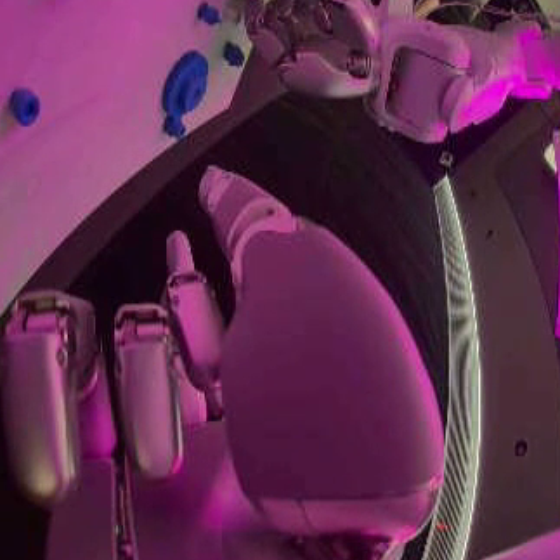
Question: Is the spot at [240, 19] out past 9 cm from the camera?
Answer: yes

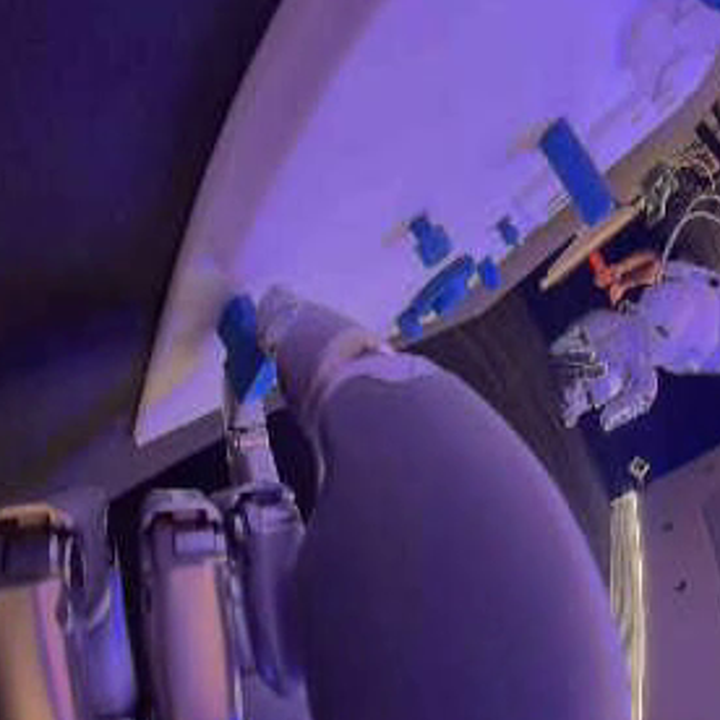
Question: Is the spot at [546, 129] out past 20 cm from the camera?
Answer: no

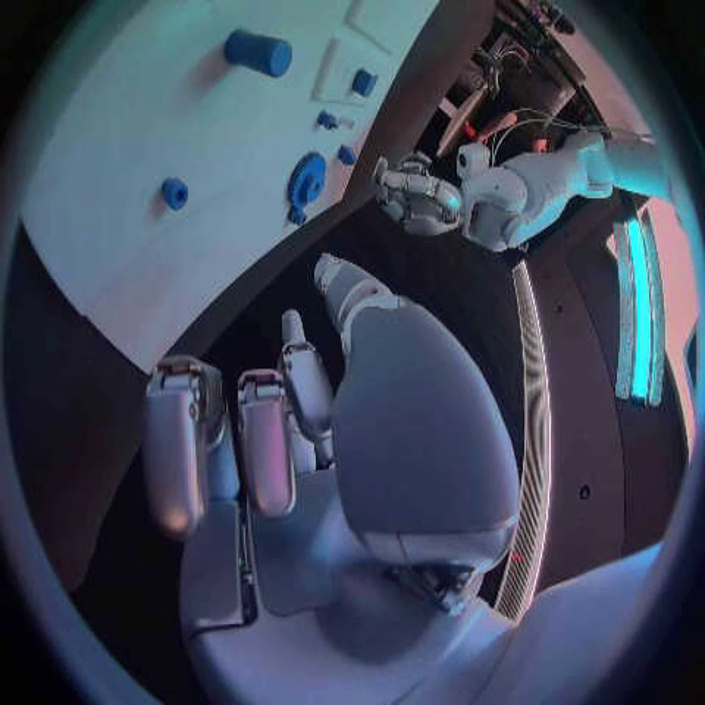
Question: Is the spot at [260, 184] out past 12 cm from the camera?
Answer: yes

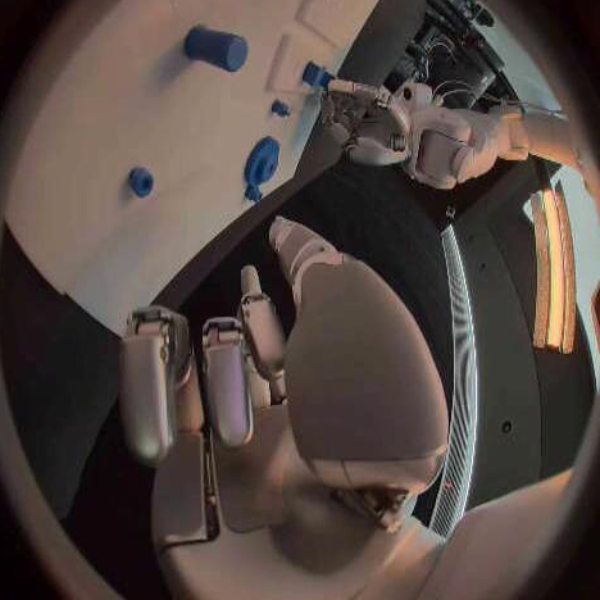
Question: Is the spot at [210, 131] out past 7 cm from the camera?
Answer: yes

